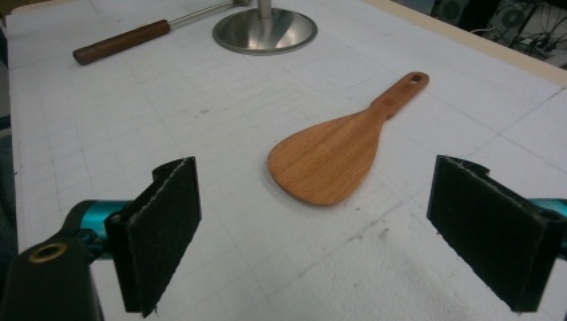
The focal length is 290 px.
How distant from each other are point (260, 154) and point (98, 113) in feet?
0.58

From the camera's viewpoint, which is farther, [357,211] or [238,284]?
[357,211]

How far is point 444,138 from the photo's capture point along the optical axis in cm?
26.1

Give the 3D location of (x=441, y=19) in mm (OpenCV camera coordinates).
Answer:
(799, -709, 1455)

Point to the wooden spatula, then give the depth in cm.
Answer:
[326,161], 23.4 cm

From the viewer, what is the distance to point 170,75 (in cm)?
33.6

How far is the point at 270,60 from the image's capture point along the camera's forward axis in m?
0.36

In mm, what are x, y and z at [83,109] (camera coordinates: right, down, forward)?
(-205, -52, 296)

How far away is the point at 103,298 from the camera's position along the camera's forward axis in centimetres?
17.2

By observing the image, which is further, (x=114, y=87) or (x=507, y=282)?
(x=114, y=87)

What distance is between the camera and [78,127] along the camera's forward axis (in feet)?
0.91

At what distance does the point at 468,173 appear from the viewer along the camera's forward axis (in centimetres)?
8.1

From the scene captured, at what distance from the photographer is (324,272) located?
181mm

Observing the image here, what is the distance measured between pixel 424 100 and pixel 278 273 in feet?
0.76

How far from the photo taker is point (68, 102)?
0.30m

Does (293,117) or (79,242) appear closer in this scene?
(79,242)

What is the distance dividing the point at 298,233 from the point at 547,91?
31.6 cm

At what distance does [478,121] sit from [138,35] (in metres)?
0.41
